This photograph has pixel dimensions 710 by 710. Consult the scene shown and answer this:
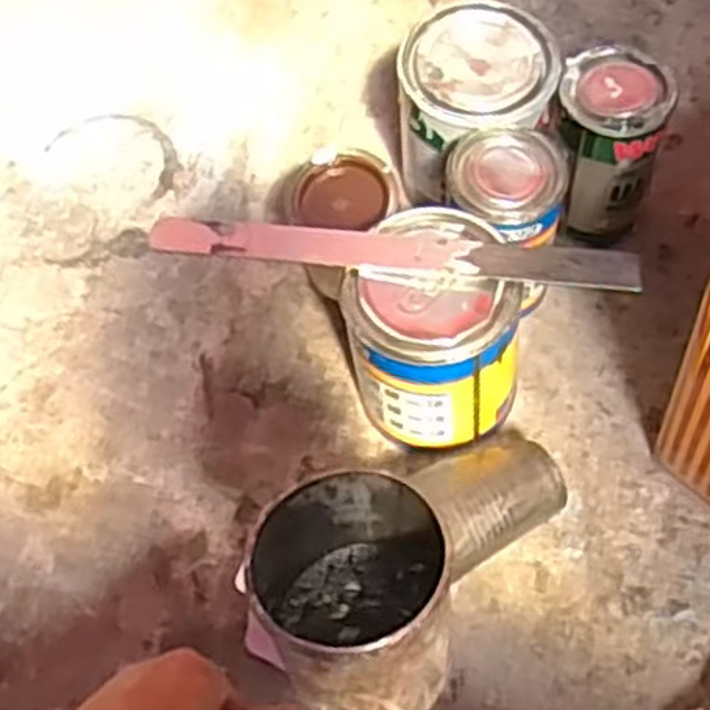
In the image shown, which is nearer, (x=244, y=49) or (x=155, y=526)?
(x=155, y=526)

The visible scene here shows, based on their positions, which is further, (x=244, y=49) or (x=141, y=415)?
(x=244, y=49)

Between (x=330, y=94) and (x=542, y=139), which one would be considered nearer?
(x=542, y=139)

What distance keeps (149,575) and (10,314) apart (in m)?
0.228

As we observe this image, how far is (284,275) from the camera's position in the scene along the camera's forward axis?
748 millimetres

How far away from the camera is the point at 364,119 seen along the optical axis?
31.34 inches

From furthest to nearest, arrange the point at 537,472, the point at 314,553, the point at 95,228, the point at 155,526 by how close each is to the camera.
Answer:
the point at 95,228
the point at 155,526
the point at 537,472
the point at 314,553

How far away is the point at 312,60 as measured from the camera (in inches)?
32.62

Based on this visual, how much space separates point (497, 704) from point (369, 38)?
20.69 inches

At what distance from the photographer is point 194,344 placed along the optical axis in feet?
2.413

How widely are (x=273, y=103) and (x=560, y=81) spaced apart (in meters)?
0.270

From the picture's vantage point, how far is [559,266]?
1.865ft

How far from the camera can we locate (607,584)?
0.619m

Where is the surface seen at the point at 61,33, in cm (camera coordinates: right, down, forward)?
(-25.2, -27.6, 85.8)

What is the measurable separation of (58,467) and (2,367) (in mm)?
92

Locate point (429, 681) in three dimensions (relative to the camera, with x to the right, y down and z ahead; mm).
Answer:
(31, 134, 421)

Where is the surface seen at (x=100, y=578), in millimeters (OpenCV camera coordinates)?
(-163, 143, 660)

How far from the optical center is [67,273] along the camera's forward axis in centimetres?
75.9

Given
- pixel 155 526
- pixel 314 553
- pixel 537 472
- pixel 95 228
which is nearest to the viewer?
pixel 314 553

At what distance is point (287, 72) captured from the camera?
2.717 feet

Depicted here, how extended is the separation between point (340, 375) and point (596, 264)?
214mm

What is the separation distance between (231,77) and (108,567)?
410mm

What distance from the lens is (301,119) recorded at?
807 mm
